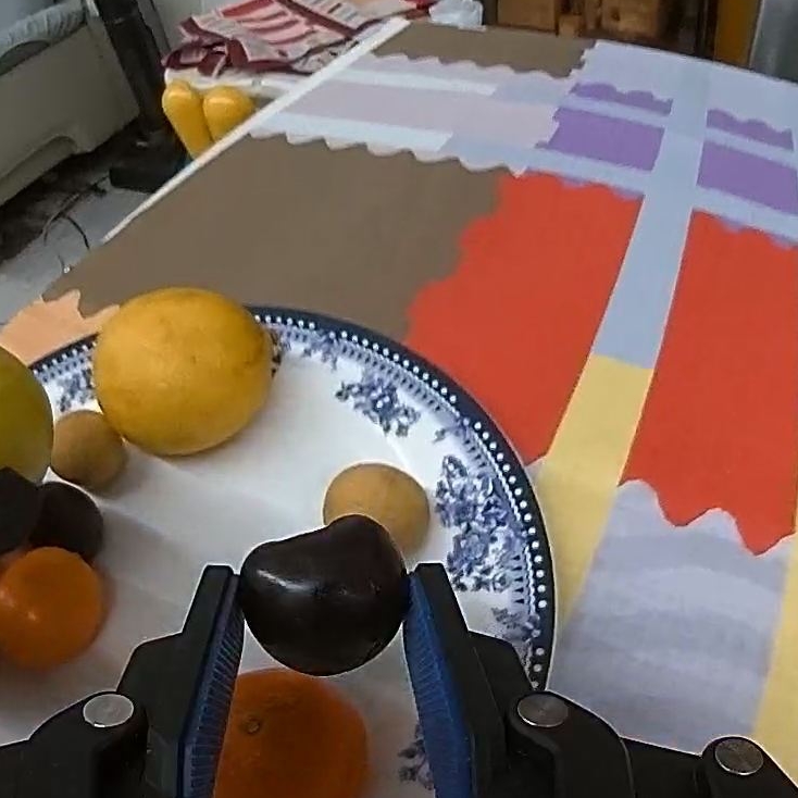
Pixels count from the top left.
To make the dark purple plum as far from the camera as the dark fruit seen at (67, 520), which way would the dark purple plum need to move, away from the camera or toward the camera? away from the camera
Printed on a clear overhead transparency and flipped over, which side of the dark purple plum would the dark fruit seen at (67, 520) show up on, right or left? right
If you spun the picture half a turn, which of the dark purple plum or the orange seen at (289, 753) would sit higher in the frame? the orange
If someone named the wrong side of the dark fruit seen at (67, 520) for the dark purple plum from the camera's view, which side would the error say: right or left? left
